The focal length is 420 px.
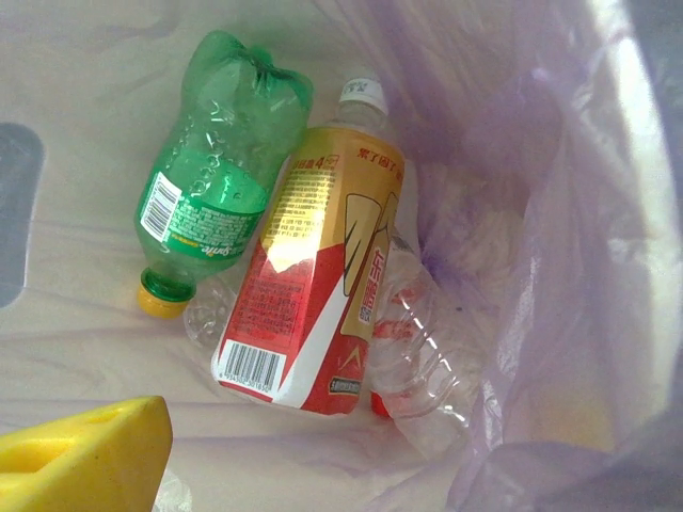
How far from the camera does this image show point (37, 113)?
0.748ft

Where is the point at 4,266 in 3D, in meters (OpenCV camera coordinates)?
(-0.203, 0.006, 0.247)

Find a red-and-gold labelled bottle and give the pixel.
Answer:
(311, 289)

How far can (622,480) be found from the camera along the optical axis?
6.3 cm

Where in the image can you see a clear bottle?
(438, 353)

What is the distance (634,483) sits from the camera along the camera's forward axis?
61 mm

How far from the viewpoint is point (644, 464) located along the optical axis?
0.06 metres

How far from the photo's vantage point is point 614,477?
0.214 feet

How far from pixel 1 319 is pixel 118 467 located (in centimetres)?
23.7

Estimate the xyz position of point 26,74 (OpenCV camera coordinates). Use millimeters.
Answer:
(-161, -93, 210)

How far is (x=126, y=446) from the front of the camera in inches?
3.03

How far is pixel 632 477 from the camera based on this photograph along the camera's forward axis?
0.06m

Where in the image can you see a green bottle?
[208,204]

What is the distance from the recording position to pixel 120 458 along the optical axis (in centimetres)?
7.4
